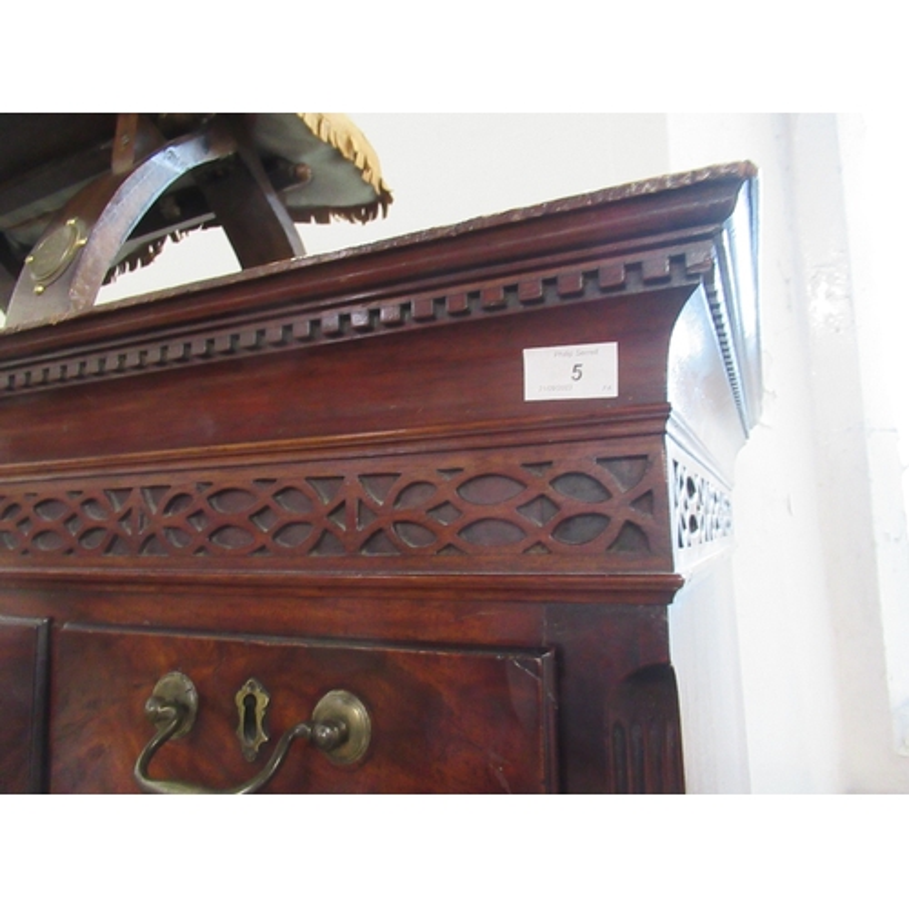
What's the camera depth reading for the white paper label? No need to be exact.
About 415 mm from the camera.
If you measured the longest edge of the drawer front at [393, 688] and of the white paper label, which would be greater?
The drawer front, at its longest.
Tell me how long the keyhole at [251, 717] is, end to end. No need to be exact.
47 mm or so.
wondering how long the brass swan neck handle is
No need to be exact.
Somewhere around 120 mm.
